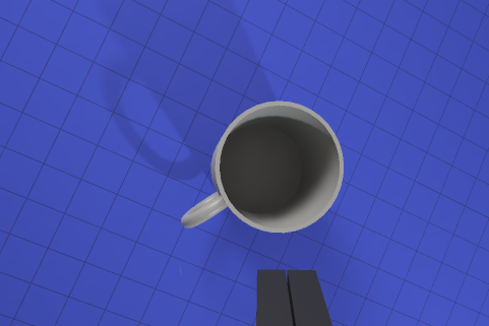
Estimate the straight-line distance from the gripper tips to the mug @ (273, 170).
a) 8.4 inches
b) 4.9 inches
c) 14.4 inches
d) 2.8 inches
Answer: a)
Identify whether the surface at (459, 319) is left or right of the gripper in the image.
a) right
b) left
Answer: a)
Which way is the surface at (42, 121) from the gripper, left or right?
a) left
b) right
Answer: a)
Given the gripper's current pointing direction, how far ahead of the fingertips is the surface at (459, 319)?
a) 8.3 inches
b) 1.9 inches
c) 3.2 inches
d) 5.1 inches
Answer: a)
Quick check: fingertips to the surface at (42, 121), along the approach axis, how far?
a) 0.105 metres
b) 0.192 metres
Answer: b)
